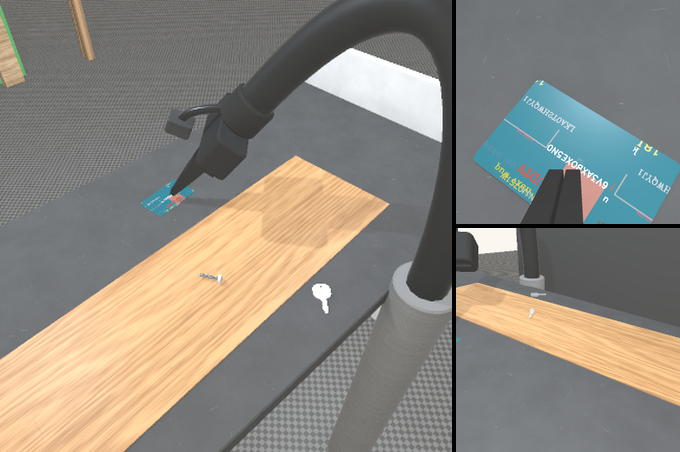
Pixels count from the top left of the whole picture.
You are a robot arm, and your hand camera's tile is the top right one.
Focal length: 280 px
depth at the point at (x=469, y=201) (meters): 0.130
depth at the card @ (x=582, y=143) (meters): 0.136
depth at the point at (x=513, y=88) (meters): 0.152
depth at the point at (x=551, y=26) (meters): 0.166
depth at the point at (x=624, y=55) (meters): 0.155
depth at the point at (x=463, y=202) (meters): 0.130
